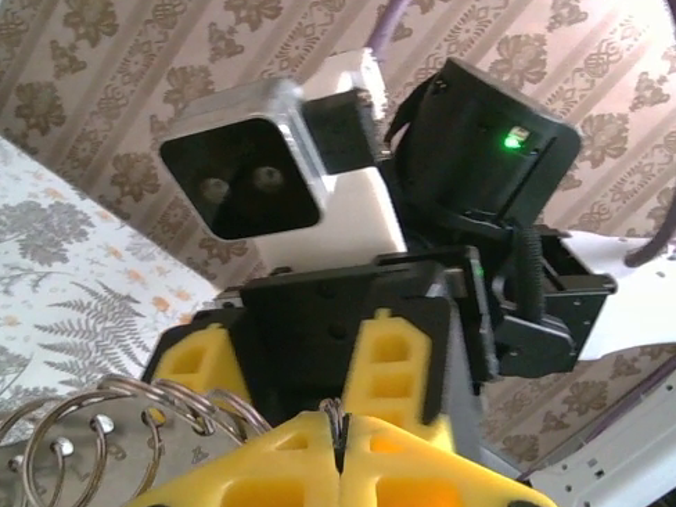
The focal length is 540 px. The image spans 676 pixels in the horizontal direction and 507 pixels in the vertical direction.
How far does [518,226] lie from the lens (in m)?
0.253

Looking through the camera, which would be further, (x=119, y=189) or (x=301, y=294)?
(x=119, y=189)

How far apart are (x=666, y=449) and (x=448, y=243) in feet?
1.011

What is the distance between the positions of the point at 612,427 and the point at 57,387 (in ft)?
1.488

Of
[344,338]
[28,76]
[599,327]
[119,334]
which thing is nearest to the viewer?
[344,338]

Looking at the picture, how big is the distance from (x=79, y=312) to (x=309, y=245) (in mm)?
380

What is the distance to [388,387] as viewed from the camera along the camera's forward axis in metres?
0.135

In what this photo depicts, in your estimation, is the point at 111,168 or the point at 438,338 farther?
the point at 111,168

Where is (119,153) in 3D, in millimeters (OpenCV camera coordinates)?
(-280, -129, 685)

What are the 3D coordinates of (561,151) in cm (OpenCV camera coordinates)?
(9.8, -4.5, 23.8)

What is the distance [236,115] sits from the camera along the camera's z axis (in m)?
0.144

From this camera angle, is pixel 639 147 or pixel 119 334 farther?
pixel 639 147

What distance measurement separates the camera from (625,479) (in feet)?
1.415

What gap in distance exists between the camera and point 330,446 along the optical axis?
0.078 m

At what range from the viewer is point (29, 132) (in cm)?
68.0

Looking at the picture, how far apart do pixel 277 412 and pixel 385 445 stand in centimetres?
11.7

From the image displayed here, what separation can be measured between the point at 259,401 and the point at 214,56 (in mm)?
546

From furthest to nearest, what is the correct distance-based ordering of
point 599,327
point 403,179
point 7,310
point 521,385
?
point 521,385 > point 7,310 > point 599,327 > point 403,179

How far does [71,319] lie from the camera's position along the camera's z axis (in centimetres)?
47.7

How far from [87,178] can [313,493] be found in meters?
0.724

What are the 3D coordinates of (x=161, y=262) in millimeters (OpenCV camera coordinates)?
(-208, 11, 631)

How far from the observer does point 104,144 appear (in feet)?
2.237

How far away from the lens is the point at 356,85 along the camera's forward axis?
0.543ft
